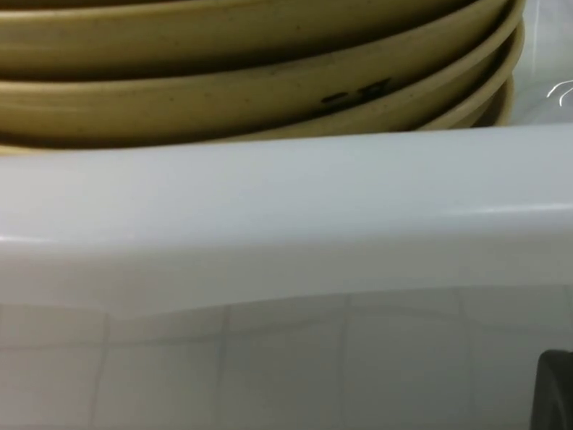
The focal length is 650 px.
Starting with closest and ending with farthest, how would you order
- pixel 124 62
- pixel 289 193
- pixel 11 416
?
1. pixel 289 193
2. pixel 124 62
3. pixel 11 416

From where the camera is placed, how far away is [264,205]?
0.406 ft

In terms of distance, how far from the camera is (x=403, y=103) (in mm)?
178

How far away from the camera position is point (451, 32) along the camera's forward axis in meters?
0.17

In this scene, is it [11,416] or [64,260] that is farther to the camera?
[11,416]

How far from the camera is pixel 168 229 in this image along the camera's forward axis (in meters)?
0.12

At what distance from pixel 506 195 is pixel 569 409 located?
4.1 centimetres

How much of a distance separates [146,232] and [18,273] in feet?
0.09

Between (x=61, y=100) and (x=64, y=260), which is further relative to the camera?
(x=61, y=100)

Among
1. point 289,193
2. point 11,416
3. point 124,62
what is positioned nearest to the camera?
point 289,193

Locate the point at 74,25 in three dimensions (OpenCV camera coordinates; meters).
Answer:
(-0.046, -0.042, 0.151)

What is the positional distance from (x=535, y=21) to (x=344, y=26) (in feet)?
1.37

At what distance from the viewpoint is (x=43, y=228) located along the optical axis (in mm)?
126

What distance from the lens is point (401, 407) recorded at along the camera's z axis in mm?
215

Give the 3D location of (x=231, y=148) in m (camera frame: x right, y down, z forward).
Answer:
(-0.011, -0.014, 0.138)

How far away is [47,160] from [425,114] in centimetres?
10.4

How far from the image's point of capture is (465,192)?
0.12m

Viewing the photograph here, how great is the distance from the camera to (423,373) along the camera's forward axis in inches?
7.72

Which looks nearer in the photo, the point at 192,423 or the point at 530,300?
the point at 530,300

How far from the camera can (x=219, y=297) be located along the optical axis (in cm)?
12.9

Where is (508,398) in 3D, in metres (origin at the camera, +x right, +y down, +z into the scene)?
(0.073, 0.061, 0.210)

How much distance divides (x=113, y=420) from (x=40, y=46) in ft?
0.42
